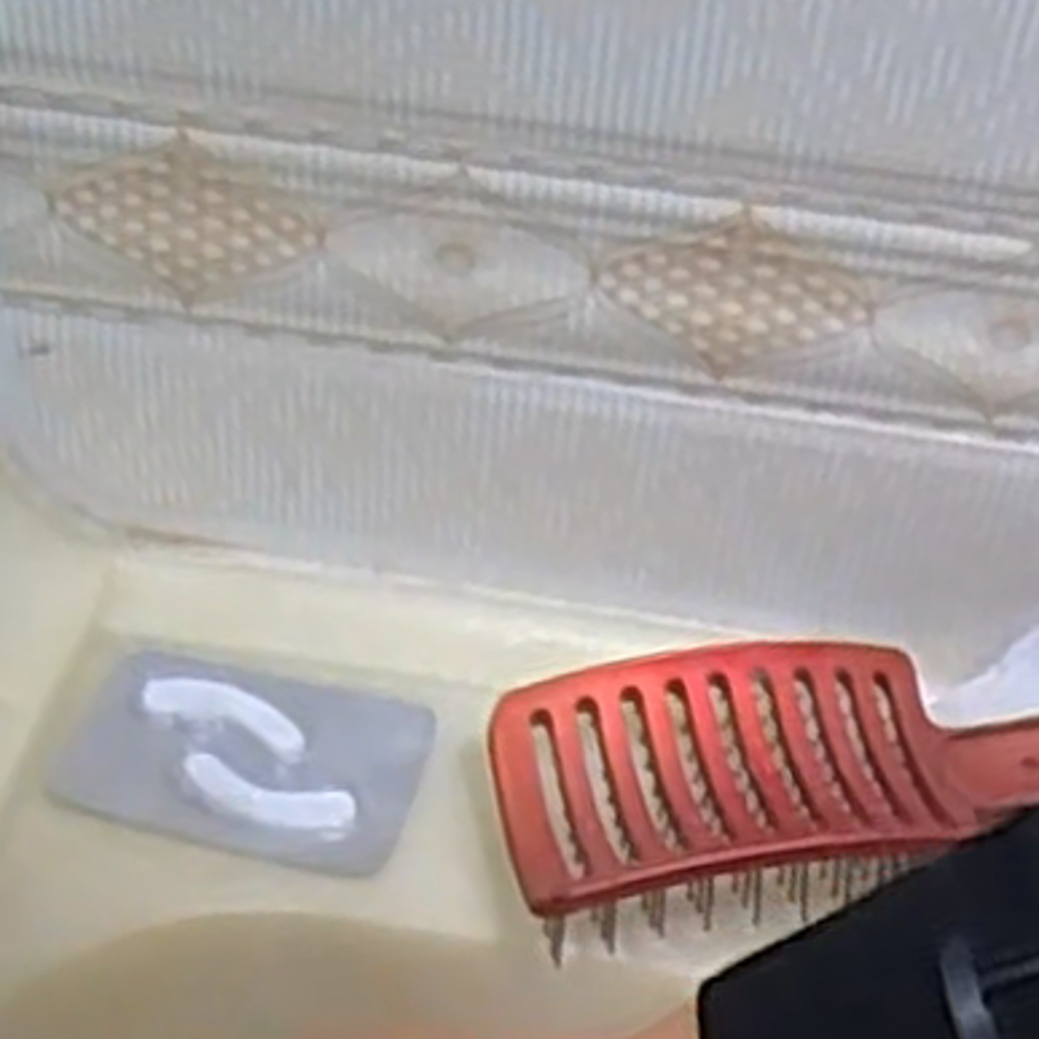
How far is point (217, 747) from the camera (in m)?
0.500
